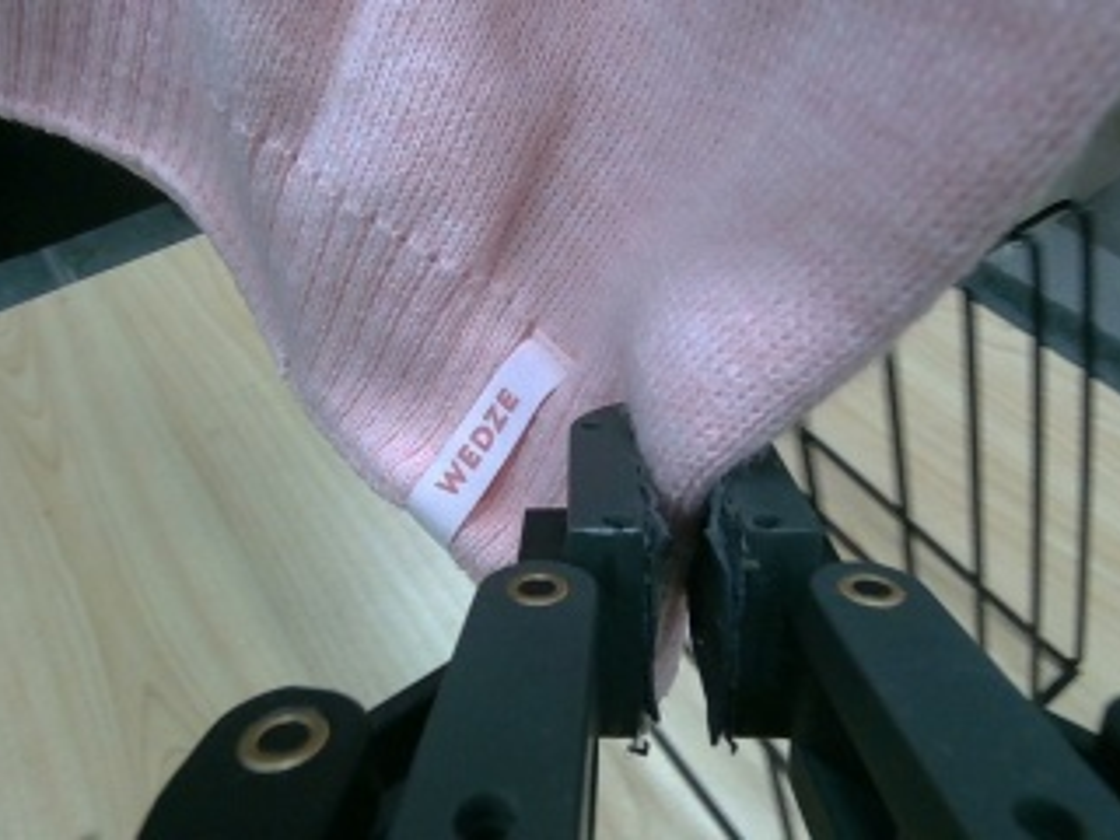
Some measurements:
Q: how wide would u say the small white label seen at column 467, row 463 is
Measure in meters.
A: 0.011 meters
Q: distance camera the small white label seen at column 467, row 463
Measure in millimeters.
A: 149 millimeters
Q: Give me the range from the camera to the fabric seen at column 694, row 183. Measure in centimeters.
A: 10.1 centimeters
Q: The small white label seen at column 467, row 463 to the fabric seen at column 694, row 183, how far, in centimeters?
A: 7.3 centimeters
